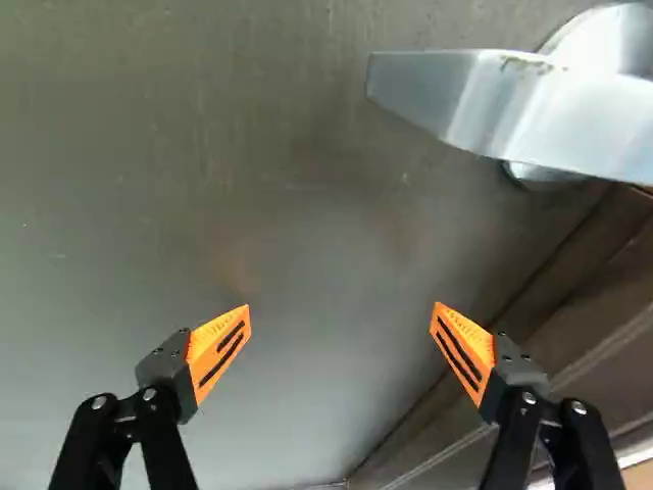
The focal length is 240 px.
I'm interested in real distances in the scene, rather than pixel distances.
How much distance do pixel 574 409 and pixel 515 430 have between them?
0.101 feet

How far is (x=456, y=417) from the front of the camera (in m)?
0.280

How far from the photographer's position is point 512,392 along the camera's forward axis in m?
0.107

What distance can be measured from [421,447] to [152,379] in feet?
1.229

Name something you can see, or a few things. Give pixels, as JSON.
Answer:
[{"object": "silver metal lever handle", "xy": [510, 101]}]

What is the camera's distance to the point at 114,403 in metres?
0.105

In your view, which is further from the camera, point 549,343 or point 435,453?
point 435,453

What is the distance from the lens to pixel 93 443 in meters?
0.084

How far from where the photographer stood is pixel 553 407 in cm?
10.3

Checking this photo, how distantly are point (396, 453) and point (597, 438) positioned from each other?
1.319ft

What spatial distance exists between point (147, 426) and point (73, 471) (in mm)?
23

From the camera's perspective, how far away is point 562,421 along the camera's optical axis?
9.7cm

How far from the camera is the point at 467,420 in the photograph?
0.264 meters

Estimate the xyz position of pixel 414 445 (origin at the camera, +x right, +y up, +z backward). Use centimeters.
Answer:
(11.8, -27.9, -35.1)

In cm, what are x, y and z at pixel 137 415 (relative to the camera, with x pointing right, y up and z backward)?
(-8.0, -6.5, -9.6)

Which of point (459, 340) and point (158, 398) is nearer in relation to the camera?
point (158, 398)

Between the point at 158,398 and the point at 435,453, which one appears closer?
the point at 158,398

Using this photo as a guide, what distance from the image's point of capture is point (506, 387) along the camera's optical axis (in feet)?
0.352
